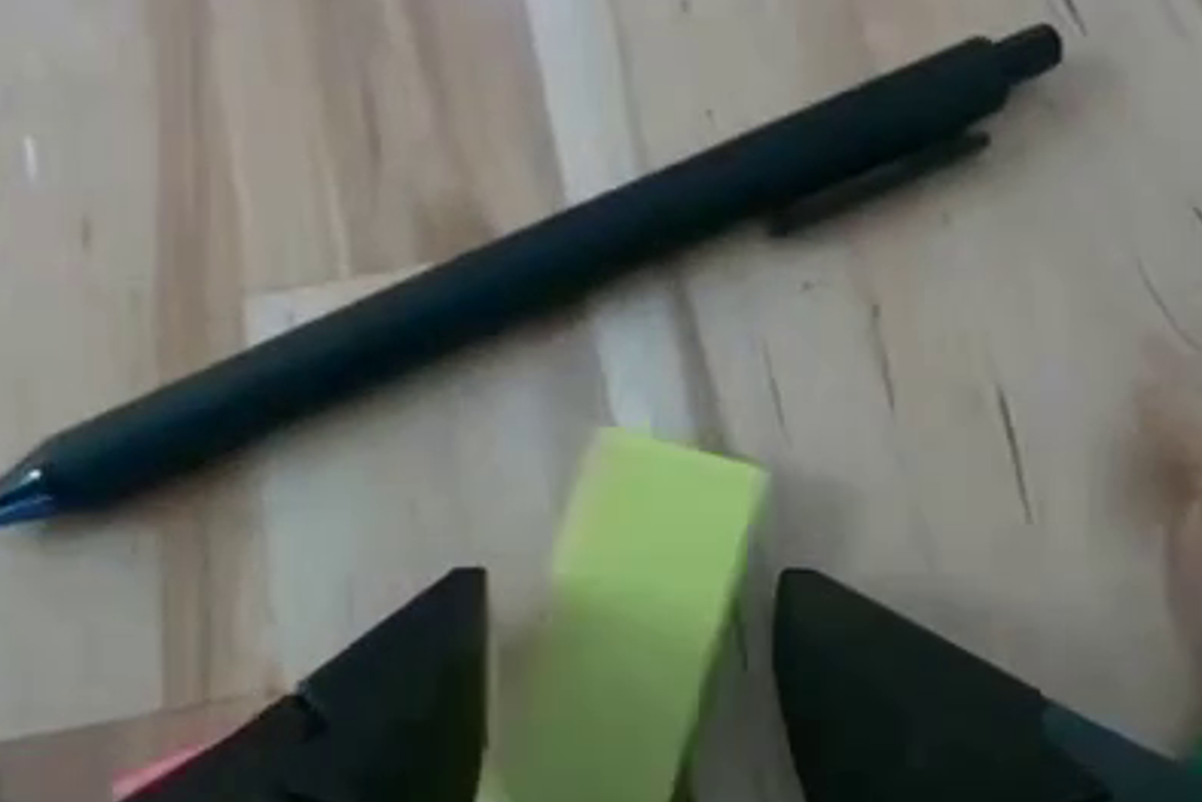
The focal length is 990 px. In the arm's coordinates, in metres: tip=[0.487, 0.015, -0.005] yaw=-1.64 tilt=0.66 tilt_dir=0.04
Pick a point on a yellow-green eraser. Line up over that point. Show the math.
Yellow-green eraser: at (596, 727)
Where the gripper would land: (650, 619)
Error right in the picture ~ -0.006 m
Error up in the picture ~ -0.012 m
Picture right, in the arm's axes = (cos(yaw), sin(yaw)) = (cos(-1.64), sin(-1.64)) = (-0.069, -0.998)
Picture up, in the arm's axes = (-sin(yaw), cos(yaw)) = (0.998, -0.069)
Move = error right * picture right + error up * picture up = -0.006 * (-0.069, -0.998) + (-0.012) * (0.998, -0.069) = (-0.012, 0.007) m
Target = tip + move = (0.487, 0.015) + (-0.012, 0.007) = (0.475, 0.022) m
Distance to move = sqrt((-0.012)**2 + 0.007**2) = 0.014 m
Lined up to begin with (within 0.02 m)? 0.014 < 0.02, so yes
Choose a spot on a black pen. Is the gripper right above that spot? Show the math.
Black pen: at (889, 132)
Where the gripper would land: (650, 619)
Error right in the picture ~ 0.031 m
Error up in the picture ~ 0.058 m
Picture right, in the arm's axes = (cos(yaw), sin(yaw)) = (cos(-1.64), sin(-1.64)) = (-0.069, -0.998)
Picture up, in the arm's axes = (-sin(yaw), cos(yaw)) = (0.998, -0.069)
Move = error right * picture right + error up * picture up = 0.031 * (-0.069, -0.998) + 0.058 * (0.998, -0.069) = (0.056, -0.035) m
Target = tip + move = (0.487, 0.015) + (0.056, -0.035) = (0.543, -0.020) m
Distance to move = sqrt(0.056**2 + (-0.035)**2) = 0.066 m
Lined up (within 0.02 m)? 0.066 >= 0.02, so no
